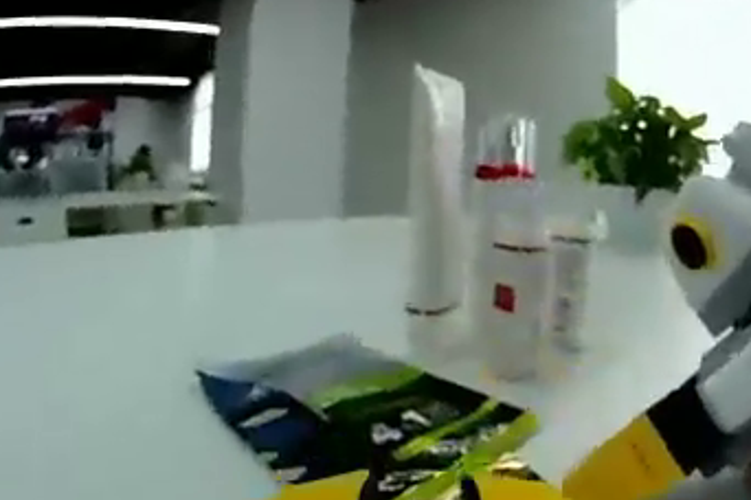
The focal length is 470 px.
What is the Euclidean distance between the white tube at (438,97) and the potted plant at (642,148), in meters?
0.778 meters

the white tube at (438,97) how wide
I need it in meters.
0.033 meters

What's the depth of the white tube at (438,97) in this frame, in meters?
0.271 meters

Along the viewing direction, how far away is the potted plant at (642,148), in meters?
0.874 meters

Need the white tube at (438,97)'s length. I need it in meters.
0.164 meters

